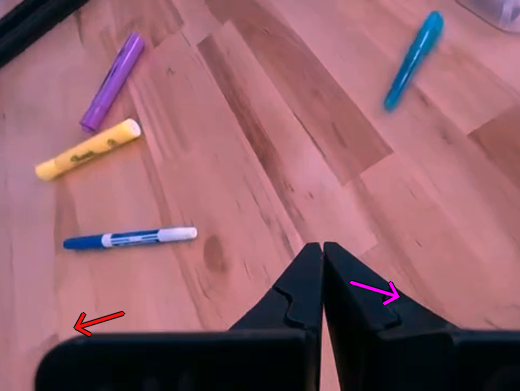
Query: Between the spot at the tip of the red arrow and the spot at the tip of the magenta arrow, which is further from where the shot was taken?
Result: The spot at the tip of the red arrow sits farther back.
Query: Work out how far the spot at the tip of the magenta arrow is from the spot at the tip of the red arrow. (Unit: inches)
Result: They're about 12.1 inches apart.
